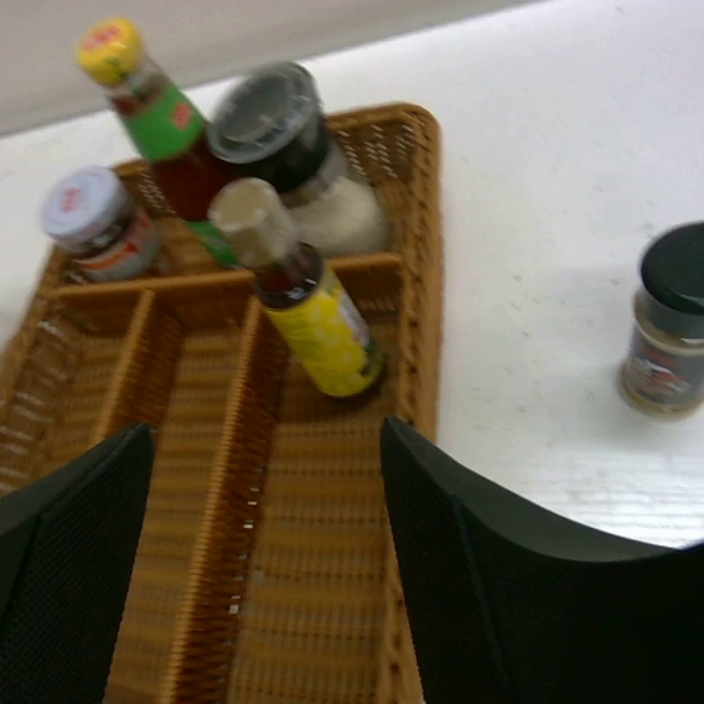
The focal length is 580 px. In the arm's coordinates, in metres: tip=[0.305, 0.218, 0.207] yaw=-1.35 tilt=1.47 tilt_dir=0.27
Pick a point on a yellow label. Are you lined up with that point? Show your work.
Yellow label: pixel (304, 301)
Spot straight below the gripper: (417, 578)
Offset right in the picture ≈ -0.014 m
Offset up in the picture ≈ 0.099 m
Picture right, in the arm's axes = (cos(yaw), sin(yaw)) = (cos(-1.35), sin(-1.35)) = (0.219, -0.976)
Picture up, in the arm's axes = (-sin(yaw), cos(yaw)) = (0.976, 0.219)
Move = offset right · picture right + offset up · picture up = -0.014 · (0.219, -0.976) + 0.099 · (0.976, 0.219) = (0.094, 0.035) m
Target = tip + move = (0.305, 0.218) + (0.094, 0.035) = (0.399, 0.253) m
Distance to move = √(0.094² + 0.035²) = 0.100 m
Lined up (within 0.02 m)? 0.100 ≥ 0.02, so no
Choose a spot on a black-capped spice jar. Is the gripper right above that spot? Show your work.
Black-capped spice jar: pixel (685, 314)
Spot straight below the gripper: (417, 578)
Offset right in the picture ≈ 0.127 m
Offset up in the picture ≈ 0.061 m
Picture right, in the arm's axes = (cos(yaw), sin(yaw)) = (cos(-1.35), sin(-1.35)) = (0.219, -0.976)
Picture up, in the arm's axes = (-sin(yaw), cos(yaw)) = (0.976, 0.219)
Move = offset right · picture right + offset up · picture up = 0.127 · (0.219, -0.976) + 0.061 · (0.976, 0.219) = (0.087, -0.111) m
Target = tip + move = (0.305, 0.218) + (0.087, -0.111) = (0.392, 0.107) m
Distance to move = √(0.087² + (-0.111)²) = 0.141 m
Lined up (within 0.02 m)? 0.141 ≥ 0.02, so no
